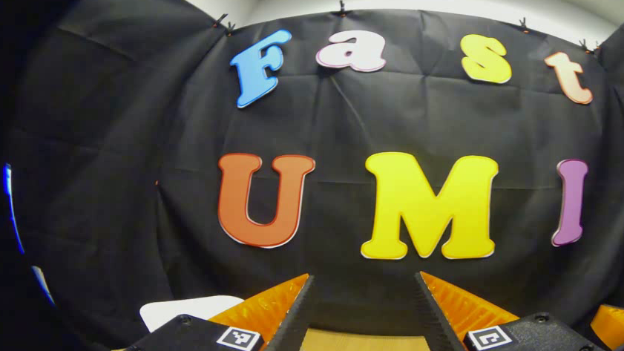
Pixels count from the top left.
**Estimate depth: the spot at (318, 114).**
about 0.632 meters

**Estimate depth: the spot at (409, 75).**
about 0.570 meters

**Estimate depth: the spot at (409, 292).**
about 0.466 meters

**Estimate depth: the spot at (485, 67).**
about 0.496 meters

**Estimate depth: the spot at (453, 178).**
about 0.481 meters

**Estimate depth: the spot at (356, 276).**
about 0.516 meters

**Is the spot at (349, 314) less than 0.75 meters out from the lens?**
yes

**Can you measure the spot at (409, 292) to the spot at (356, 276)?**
about 0.138 meters

